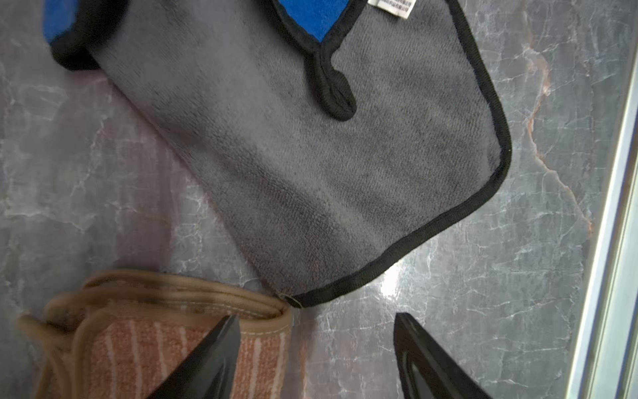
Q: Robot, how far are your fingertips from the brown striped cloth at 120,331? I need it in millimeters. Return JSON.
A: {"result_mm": 107}
